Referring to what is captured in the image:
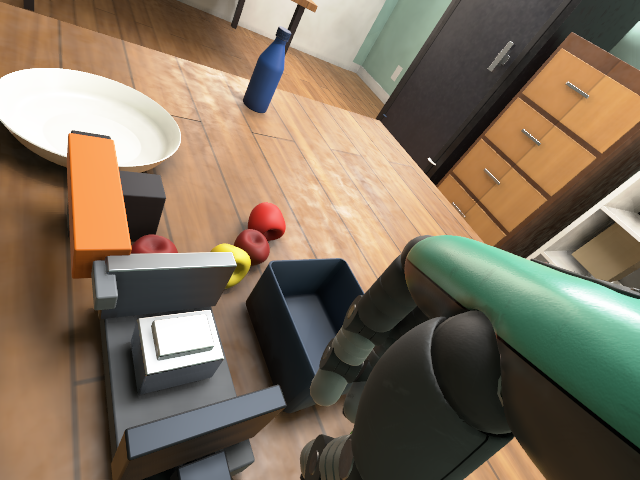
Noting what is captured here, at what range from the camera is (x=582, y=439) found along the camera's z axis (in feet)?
0.198

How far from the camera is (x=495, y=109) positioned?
2549mm

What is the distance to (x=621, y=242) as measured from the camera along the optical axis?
2.072 meters

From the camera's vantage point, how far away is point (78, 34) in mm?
751

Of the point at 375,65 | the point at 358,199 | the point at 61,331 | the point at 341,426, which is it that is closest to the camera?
the point at 61,331

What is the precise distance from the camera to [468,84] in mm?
2629

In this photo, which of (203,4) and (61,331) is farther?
(203,4)

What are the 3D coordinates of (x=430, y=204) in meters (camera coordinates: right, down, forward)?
(0.330, -0.106, 1.046)

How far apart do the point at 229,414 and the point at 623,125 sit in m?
2.489

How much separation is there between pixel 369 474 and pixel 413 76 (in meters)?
3.365

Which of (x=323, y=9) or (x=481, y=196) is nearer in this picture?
(x=481, y=196)

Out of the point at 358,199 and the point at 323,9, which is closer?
the point at 358,199

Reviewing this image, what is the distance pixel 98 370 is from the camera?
1.145 ft

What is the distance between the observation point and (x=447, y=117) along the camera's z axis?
2.765 m

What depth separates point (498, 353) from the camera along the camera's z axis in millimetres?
83

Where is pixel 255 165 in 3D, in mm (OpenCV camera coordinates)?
(-135, -156, 735)

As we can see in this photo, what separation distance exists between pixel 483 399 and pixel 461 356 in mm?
10

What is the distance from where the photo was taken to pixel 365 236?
753 millimetres

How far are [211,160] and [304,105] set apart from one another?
529 millimetres

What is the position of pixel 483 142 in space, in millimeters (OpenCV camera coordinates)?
(1172, -699, 2512)

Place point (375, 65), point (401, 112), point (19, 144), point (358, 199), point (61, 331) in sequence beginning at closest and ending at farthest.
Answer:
point (61, 331) < point (19, 144) < point (358, 199) < point (401, 112) < point (375, 65)

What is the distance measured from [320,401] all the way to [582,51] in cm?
269.8

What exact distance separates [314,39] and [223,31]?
131.3cm
